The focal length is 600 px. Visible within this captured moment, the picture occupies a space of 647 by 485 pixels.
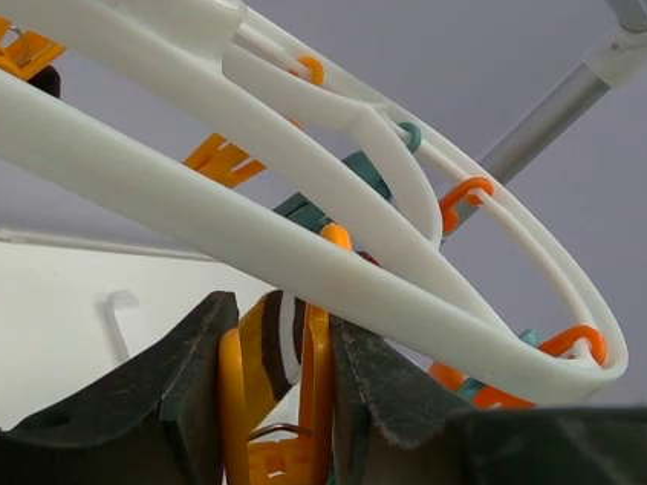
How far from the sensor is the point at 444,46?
0.671 m

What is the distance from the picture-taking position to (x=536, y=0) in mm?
678

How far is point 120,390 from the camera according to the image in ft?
0.272

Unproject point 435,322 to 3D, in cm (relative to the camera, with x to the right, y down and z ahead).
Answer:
(2.1, 1.5, 11.5)

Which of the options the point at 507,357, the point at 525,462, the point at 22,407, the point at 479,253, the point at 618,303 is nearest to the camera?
the point at 525,462

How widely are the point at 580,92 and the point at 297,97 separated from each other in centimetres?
20.4

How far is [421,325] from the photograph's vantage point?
11.4 centimetres

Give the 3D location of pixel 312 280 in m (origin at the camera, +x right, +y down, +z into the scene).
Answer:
(-0.002, 0.007, 0.103)

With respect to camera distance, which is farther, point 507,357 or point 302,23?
point 302,23

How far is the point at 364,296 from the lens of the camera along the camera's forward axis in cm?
10.8

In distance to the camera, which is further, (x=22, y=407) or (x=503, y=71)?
(x=503, y=71)

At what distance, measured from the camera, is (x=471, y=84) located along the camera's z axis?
74.7cm

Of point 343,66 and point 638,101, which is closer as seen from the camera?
point 343,66

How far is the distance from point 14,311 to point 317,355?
0.531m

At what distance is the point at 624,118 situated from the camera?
0.750 metres

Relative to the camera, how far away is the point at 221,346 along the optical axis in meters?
0.110

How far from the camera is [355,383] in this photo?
9.0cm

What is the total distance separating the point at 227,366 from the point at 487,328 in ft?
0.181

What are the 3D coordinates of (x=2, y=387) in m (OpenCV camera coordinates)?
(-0.271, 0.123, 0.492)

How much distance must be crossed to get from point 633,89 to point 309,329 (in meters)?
0.767

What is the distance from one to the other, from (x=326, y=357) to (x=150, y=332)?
1.890 ft

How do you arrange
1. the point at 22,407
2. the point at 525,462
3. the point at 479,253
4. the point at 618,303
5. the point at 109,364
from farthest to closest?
the point at 479,253 → the point at 618,303 → the point at 109,364 → the point at 22,407 → the point at 525,462
